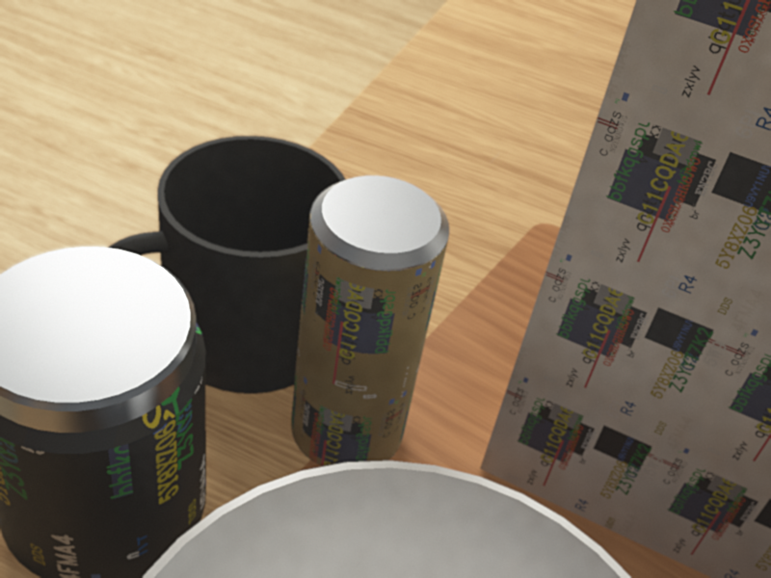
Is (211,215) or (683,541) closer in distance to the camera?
(683,541)

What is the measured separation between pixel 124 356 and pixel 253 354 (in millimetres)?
125

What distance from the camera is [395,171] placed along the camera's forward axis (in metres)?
0.602

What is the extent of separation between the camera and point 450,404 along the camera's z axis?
471 millimetres

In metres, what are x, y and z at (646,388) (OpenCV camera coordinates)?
(0.101, 0.039, 0.370)

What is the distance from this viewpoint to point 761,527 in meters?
0.387

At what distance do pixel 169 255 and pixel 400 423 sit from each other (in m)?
0.126

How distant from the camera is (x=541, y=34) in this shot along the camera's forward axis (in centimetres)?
75.6

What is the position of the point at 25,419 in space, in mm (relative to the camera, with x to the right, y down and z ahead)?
(-116, 42, 307)

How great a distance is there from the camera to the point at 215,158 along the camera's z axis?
45.7cm

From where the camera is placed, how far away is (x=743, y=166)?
298mm

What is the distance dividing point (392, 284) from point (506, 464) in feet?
0.423

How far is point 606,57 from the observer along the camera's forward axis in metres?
0.743

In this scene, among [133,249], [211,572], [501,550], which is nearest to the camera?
[211,572]

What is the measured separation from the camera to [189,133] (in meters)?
1.663

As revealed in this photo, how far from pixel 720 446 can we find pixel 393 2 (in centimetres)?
186.7

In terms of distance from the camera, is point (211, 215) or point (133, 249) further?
point (211, 215)
